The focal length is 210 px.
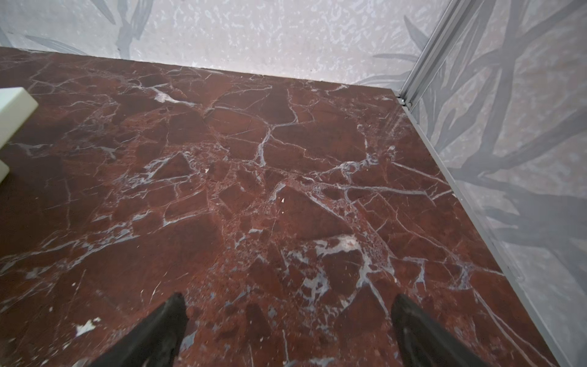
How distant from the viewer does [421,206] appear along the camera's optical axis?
0.273m

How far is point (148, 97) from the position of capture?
0.329 metres

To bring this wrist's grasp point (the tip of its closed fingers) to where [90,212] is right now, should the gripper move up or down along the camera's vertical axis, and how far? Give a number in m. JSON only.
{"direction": "up", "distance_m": 0.024}

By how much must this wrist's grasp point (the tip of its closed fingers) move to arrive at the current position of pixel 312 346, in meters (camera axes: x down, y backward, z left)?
(0.075, -0.076, -0.021)

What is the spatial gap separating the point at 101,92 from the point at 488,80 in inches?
24.26

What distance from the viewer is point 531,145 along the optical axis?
276mm

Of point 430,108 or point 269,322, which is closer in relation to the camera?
point 269,322

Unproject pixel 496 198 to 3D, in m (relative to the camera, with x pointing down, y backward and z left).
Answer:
(0.020, -0.310, -0.317)

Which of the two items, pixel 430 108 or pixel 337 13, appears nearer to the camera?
pixel 337 13

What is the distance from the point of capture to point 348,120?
1.201ft

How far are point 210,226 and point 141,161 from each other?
0.413ft

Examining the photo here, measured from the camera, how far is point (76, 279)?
6.96 inches

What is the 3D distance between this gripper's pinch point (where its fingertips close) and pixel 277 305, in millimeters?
103

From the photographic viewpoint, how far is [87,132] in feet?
0.891

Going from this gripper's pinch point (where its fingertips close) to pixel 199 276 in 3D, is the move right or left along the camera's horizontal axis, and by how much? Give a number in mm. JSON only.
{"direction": "left", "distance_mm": 82}

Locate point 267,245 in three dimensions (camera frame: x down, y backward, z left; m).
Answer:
(0.060, -0.215, 0.020)

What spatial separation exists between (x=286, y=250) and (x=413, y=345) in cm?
14.5

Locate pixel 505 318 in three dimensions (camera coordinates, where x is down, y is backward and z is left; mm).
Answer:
(124, -204, -217)

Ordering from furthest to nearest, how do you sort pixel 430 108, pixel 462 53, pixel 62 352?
1. pixel 430 108
2. pixel 462 53
3. pixel 62 352

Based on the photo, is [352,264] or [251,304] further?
[352,264]

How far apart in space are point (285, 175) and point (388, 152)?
0.576ft

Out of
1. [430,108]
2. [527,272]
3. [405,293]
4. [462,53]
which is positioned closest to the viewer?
[405,293]

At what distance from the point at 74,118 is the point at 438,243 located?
1.628 ft

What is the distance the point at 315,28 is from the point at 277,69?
0.101m

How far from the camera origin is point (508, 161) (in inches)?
11.79

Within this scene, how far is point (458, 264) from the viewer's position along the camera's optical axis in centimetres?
23.1

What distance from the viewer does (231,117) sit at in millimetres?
327
